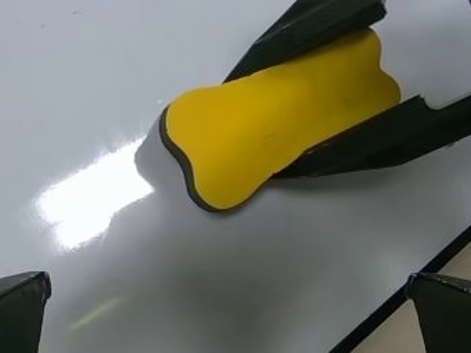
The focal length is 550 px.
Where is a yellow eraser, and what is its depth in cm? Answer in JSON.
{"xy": [234, 132], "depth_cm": 14.4}
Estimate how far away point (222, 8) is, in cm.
17.5
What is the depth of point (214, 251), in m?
0.157
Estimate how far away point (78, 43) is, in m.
0.156
